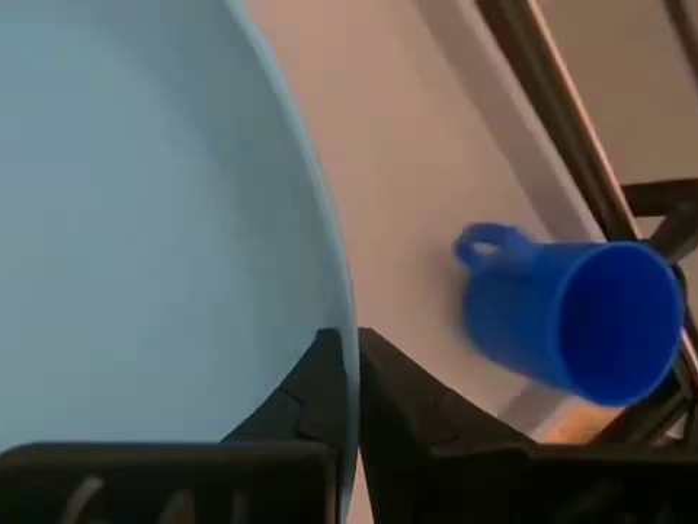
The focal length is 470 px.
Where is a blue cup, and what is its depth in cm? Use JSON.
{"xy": [605, 325], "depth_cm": 26.8}
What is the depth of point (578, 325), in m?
0.28
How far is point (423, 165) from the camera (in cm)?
30.5
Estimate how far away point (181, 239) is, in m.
0.13
